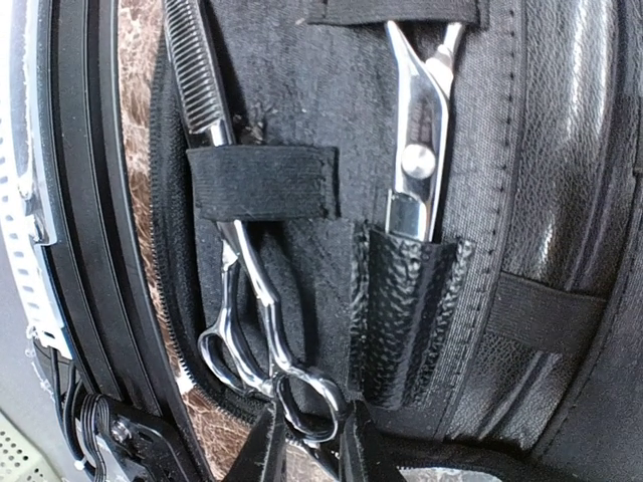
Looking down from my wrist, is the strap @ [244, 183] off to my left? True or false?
True.
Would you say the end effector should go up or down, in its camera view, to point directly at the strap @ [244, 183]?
Up.
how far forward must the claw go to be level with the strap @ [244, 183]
1.7 centimetres.
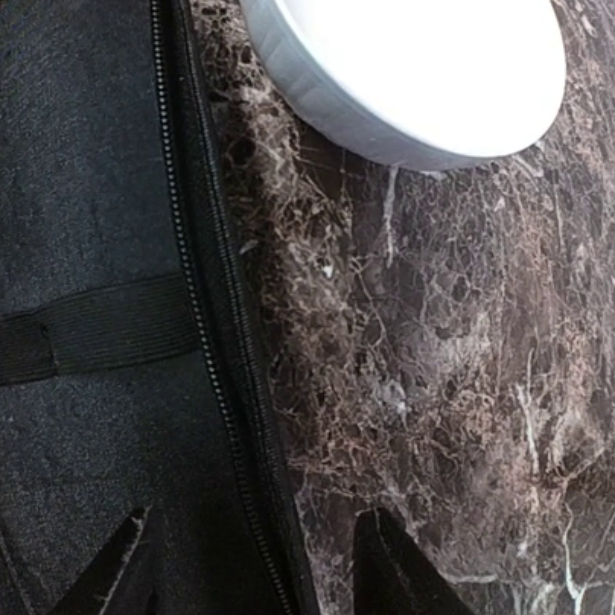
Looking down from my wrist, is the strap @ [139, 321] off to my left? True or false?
True.
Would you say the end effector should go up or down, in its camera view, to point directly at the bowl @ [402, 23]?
Up.
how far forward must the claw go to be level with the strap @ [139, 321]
4.9 centimetres.
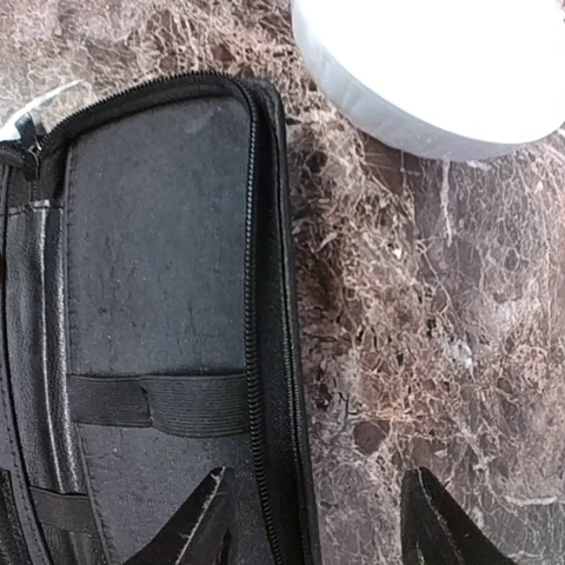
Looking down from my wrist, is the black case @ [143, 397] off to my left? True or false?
True.
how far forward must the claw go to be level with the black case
3.1 centimetres.
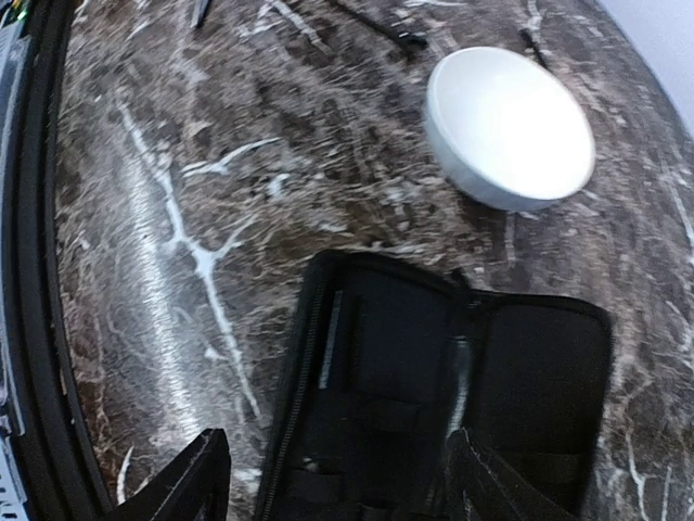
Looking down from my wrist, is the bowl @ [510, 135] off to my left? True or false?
False.
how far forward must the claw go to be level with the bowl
14.6 centimetres.
